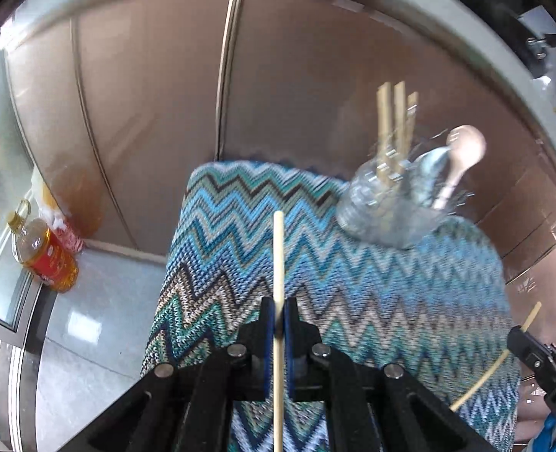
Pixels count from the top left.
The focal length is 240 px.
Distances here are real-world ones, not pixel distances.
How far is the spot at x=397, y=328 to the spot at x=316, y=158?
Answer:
About 26.5 cm
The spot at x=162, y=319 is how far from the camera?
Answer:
About 18.7 cm
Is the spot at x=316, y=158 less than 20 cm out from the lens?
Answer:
No
